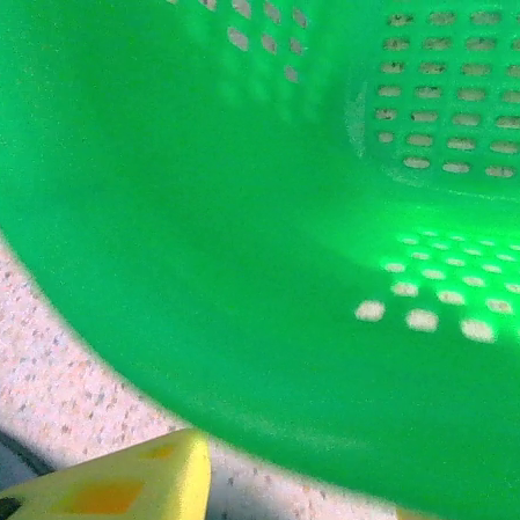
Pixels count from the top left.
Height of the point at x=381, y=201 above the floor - 0.0 cm.
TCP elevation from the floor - 5.9 cm.
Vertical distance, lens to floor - 14.4 cm.
